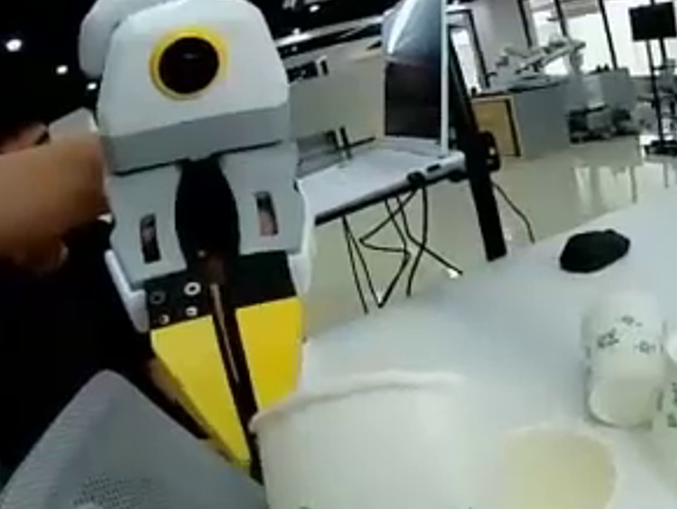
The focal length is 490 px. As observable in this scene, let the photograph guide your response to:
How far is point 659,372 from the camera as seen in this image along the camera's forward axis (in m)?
0.27

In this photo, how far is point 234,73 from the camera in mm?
183

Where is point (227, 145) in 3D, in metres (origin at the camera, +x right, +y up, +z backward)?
(-0.048, 0.047, -0.205)

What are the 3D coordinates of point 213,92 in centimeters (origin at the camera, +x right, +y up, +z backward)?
(-5.0, 6.5, -18.4)

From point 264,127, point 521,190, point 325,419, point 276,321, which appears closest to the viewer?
point 325,419

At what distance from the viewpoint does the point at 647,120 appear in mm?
4038

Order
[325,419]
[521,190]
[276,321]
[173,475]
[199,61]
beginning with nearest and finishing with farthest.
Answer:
[325,419] < [276,321] < [199,61] < [173,475] < [521,190]

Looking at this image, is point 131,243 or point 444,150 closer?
point 131,243

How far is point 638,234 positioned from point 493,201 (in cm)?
23.2

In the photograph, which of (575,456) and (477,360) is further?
(477,360)

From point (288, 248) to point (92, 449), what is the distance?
19.6cm

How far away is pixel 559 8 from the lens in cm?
487.4

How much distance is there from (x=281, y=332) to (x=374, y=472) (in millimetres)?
61

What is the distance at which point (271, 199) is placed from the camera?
192 millimetres

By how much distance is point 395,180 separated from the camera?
56.6cm

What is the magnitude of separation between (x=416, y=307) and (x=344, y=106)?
520.6 cm

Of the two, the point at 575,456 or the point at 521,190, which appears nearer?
the point at 575,456

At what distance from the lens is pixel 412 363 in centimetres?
47.6

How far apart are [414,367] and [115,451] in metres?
0.29

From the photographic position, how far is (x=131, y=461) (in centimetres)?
27.5

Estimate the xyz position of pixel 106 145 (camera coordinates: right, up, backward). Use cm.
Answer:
(-9.8, 4.8, -18.8)

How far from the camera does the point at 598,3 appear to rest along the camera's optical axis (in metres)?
4.58

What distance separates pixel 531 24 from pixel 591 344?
6029 millimetres
